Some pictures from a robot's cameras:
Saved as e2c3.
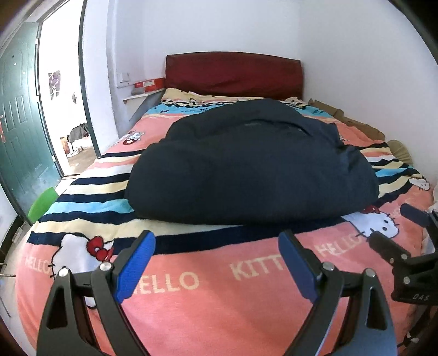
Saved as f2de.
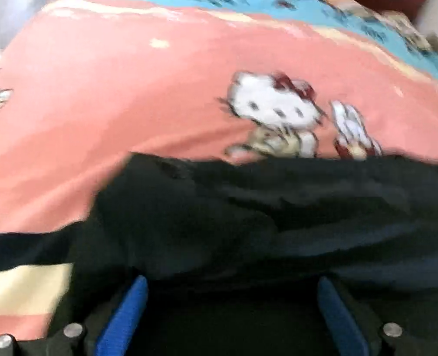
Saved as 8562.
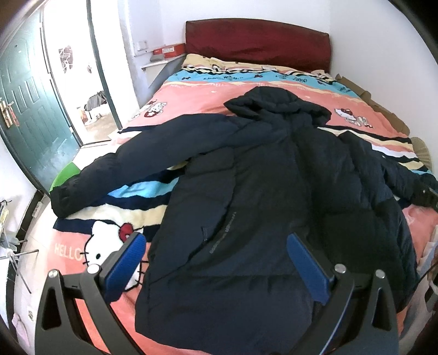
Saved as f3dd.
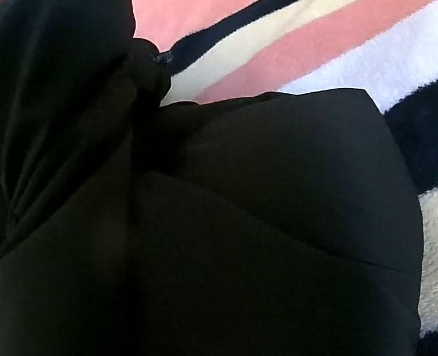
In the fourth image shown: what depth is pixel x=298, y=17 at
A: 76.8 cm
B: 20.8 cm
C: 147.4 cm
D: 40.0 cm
B
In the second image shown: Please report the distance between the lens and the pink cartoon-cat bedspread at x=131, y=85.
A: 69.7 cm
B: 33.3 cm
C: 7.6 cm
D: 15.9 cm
B
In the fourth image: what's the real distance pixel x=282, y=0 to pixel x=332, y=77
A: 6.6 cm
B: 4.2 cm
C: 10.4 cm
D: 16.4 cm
C
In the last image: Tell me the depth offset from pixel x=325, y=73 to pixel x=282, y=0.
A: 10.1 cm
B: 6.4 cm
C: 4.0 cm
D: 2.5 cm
B
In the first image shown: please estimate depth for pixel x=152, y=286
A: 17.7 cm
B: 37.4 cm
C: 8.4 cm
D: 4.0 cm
A
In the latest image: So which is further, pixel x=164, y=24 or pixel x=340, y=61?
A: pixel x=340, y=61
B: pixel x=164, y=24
B
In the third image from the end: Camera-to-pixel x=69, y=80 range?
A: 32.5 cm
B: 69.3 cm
A
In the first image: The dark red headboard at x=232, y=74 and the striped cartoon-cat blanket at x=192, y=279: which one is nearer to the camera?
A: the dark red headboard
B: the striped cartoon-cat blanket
B
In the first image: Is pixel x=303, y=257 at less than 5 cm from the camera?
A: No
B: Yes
A
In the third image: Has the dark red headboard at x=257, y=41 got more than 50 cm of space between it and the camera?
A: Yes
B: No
A
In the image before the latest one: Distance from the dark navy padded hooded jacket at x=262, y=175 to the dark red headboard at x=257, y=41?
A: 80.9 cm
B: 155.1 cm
B
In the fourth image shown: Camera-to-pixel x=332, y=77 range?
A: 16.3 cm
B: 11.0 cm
A
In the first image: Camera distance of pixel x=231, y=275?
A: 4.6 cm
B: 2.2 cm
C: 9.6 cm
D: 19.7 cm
D
